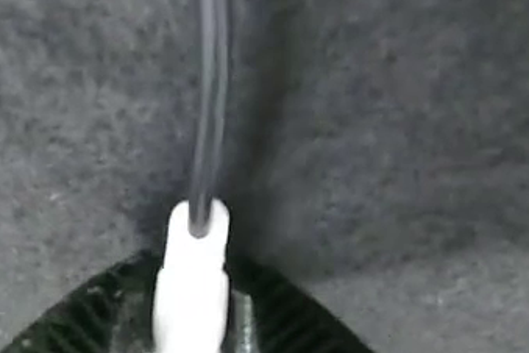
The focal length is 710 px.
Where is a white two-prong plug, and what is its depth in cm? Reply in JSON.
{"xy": [184, 317], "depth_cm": 11.2}
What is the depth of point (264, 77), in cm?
8.8
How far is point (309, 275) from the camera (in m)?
0.12
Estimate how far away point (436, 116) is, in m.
0.09
